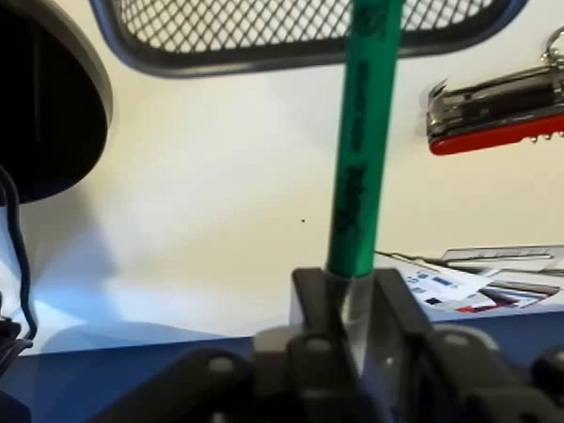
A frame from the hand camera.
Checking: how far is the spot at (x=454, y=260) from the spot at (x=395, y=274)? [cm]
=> ~43.2 centimeters
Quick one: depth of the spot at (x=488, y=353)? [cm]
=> ~12.6 centimeters
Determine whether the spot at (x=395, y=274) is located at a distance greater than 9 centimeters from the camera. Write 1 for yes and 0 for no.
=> 1
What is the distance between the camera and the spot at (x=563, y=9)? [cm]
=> ~32.7 centimeters
